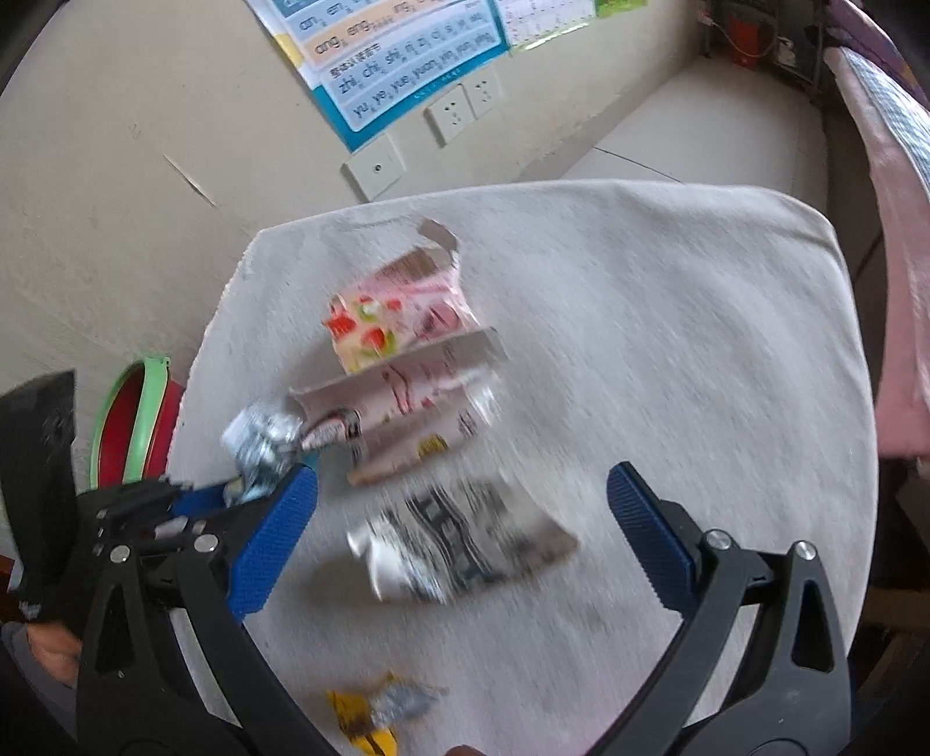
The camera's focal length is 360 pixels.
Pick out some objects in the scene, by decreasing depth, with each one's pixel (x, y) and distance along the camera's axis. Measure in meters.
1. white wall socket: [483, 90]; 0.526 m
2. white wall socket: [451, 113]; 0.521 m
3. white wall socket: [374, 168]; 0.497 m

